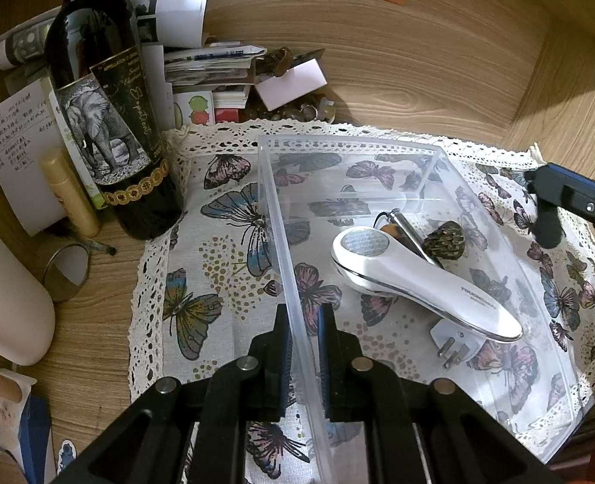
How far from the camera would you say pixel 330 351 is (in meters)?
0.084

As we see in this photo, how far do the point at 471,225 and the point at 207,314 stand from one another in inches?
8.32

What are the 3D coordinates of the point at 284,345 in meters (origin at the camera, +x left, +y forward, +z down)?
(0.005, 0.089, 0.037)

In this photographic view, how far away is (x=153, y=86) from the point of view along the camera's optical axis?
168 millimetres

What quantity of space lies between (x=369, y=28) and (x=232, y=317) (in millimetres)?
368

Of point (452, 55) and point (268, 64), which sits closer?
point (268, 64)

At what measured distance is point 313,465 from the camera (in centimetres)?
12.0

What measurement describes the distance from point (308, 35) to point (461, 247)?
0.978ft

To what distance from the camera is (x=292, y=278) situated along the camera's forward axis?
4.55 inches

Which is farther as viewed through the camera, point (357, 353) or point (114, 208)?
point (114, 208)

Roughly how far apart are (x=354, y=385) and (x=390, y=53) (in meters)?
0.391

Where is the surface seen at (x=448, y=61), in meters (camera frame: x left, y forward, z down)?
(-0.229, 0.293, -0.281)

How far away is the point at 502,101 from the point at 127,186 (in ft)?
1.954

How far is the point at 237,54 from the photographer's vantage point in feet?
0.622

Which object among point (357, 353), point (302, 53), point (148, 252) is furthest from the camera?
point (302, 53)

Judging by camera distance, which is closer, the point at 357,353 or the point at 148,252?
the point at 357,353

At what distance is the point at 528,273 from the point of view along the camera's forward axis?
223 millimetres

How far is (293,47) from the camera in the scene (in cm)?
27.3

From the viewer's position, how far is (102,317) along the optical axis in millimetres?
174

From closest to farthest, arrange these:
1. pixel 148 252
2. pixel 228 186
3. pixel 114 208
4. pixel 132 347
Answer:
1. pixel 132 347
2. pixel 114 208
3. pixel 148 252
4. pixel 228 186

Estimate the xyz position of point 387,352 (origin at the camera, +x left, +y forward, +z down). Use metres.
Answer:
(-0.063, 0.169, 0.078)

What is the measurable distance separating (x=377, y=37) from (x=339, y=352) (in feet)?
1.221

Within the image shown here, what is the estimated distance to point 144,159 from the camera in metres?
0.170
